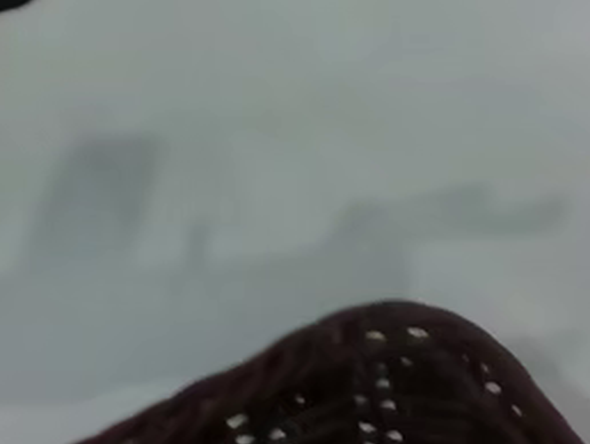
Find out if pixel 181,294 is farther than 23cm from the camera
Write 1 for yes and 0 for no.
1

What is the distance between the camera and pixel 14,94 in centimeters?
64cm

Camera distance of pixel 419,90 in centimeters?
54cm

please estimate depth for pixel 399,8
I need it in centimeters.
58cm

